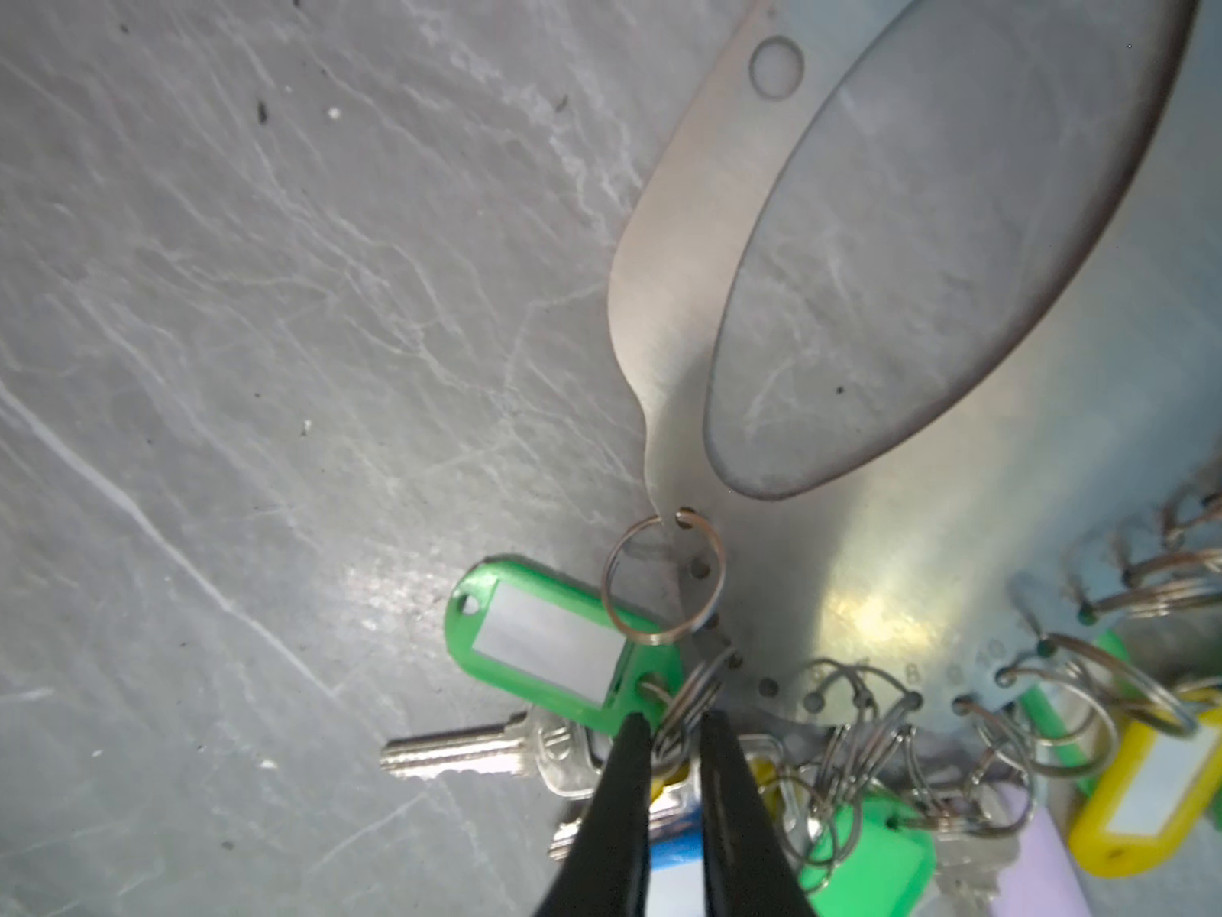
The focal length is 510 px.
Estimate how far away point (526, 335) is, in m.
0.10
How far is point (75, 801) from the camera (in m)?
0.11
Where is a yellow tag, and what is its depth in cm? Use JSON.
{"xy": [1162, 778], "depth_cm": 10.3}
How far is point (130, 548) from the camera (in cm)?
10.2
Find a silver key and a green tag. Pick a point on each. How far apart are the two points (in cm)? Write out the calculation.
Silver key: pixel (536, 743), depth ≈ 10.9 cm
Green tag: pixel (536, 641), depth ≈ 10.2 cm
Offset across the image ≈ 2.3 cm
Depth offset = 10.9 - 10.2 = 0.7 cm
Straight-line distance = sqrt(offset across the image^2 + depth offset^2) = sqrt(2.3^2 + 0.7^2) = 2.4 cm
